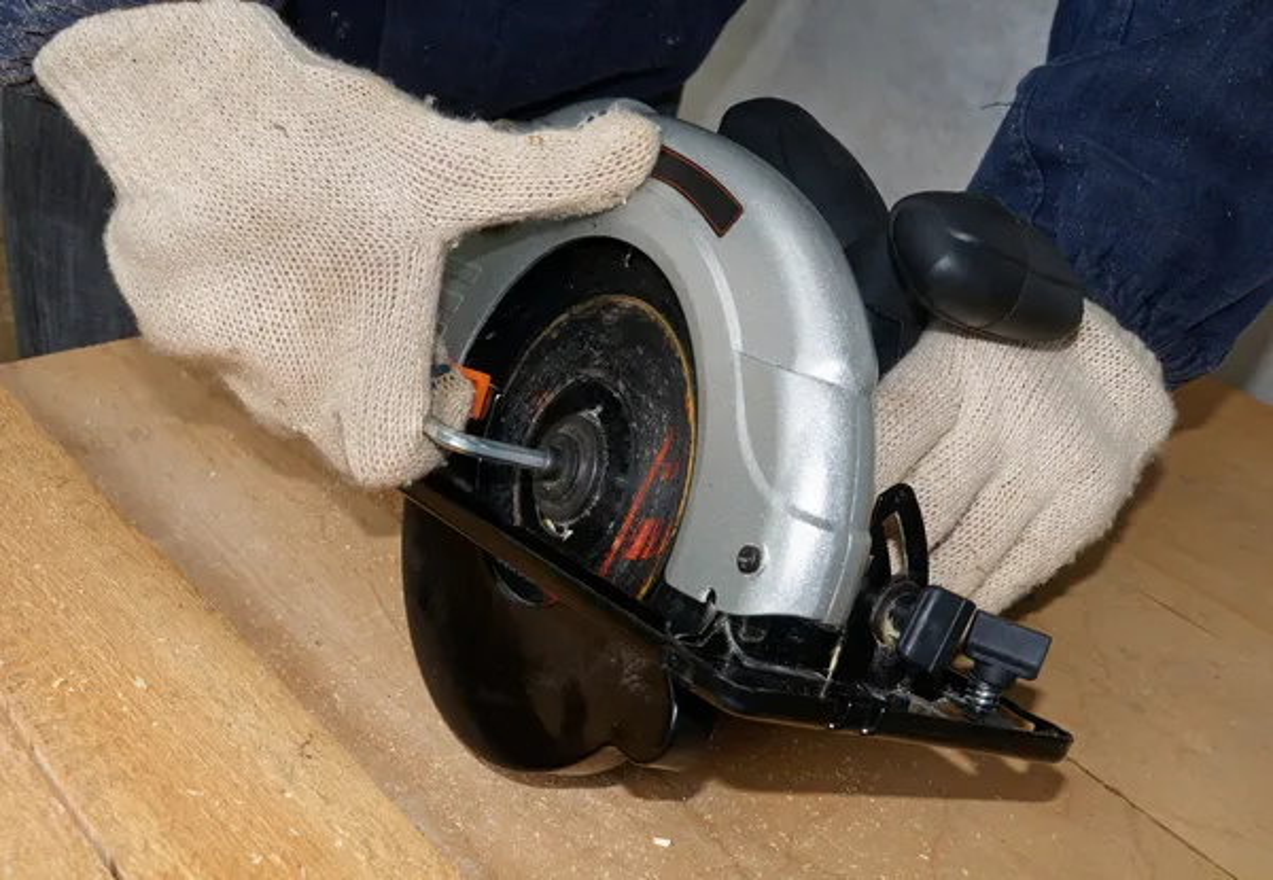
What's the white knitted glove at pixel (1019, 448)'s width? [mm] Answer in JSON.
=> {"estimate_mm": 113}
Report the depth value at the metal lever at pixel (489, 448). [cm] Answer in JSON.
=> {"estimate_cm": 84.0}
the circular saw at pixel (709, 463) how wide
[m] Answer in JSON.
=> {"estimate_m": 0.260}
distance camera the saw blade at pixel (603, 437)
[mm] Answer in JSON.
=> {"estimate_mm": 858}
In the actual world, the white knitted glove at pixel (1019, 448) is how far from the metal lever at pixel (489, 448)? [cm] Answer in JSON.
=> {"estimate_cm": 22.6}
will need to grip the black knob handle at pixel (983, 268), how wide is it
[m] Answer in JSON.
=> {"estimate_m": 0.047}
